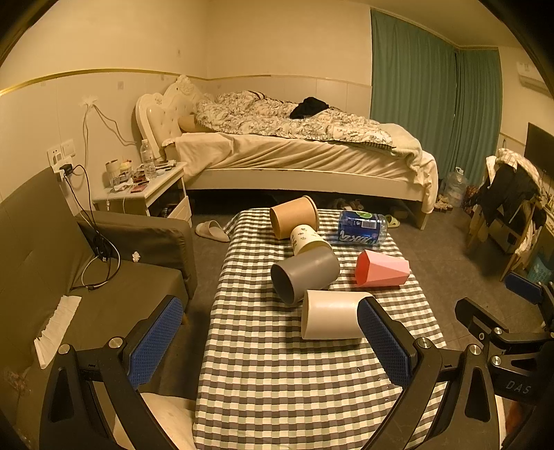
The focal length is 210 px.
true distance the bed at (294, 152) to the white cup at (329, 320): 45.3in
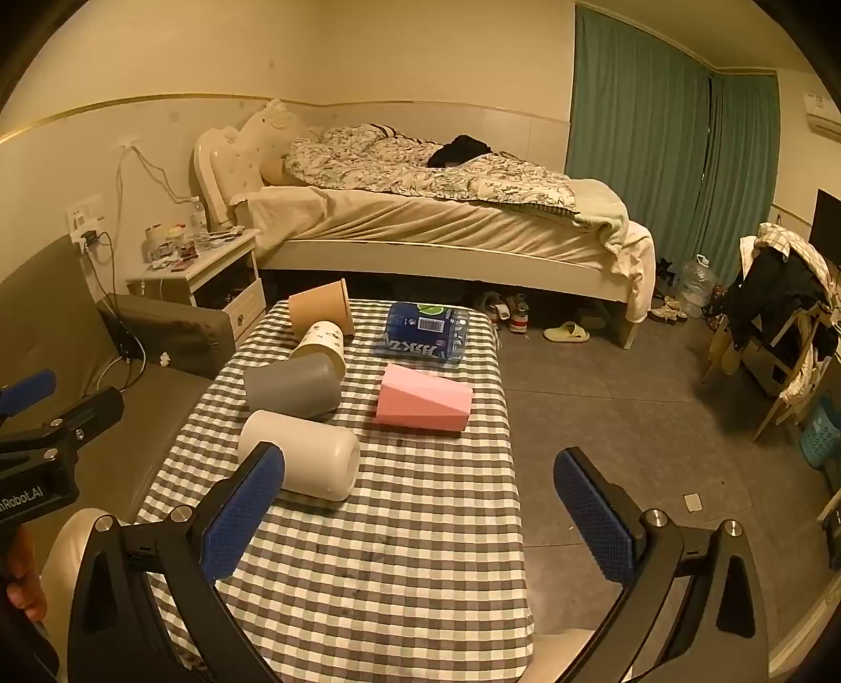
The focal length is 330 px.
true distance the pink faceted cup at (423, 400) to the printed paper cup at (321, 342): 5.5in
